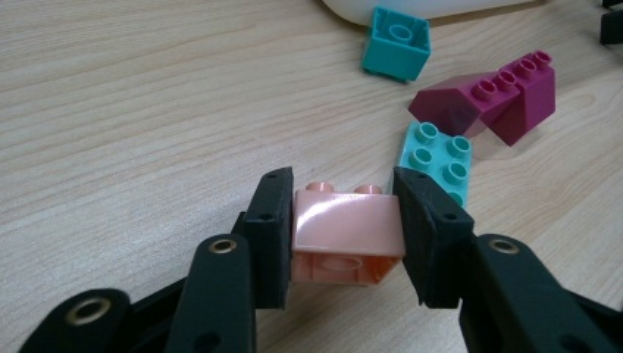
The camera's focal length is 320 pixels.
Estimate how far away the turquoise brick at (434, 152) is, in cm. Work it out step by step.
Real size ≈ 3.3 cm
Edge pixels: (404, 134), (469, 175)
Size in the image = √((469 − 404)² + (175 − 134)²) = 77 px
Depth = focal length × real size / size in the image = 320 × 3.3 / 77 = 13.7 cm
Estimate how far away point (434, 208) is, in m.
0.077
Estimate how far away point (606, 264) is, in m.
0.141
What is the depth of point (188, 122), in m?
0.140
